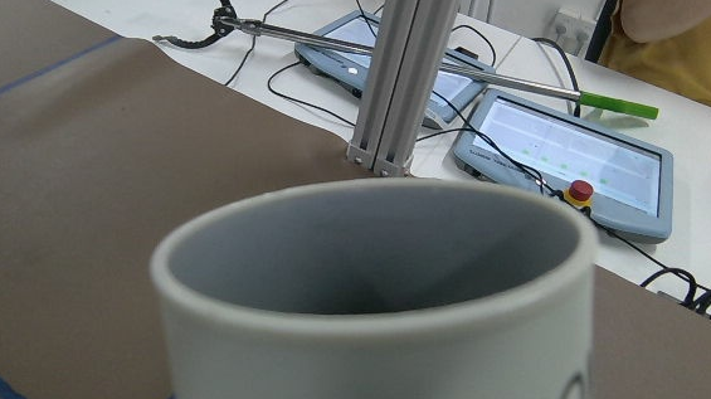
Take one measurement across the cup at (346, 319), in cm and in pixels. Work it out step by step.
Real size ≈ 7.3 cm
Edges: (164, 319), (590, 319)
Apparent size = 590 − 164 = 426 px
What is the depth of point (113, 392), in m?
0.414
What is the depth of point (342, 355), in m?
0.083
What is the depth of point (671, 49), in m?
1.135
